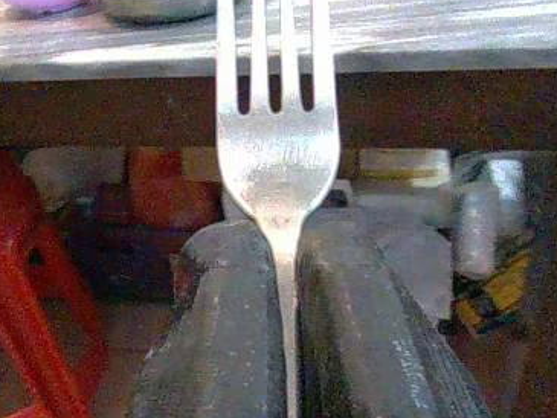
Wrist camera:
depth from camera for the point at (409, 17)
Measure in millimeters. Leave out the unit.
489
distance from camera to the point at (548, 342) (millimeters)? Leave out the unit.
601
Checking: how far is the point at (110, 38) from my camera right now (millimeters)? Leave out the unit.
506
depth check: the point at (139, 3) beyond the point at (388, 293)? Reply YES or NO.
YES
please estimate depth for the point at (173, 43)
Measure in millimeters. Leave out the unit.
485
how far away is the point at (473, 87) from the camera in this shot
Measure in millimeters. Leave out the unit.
464
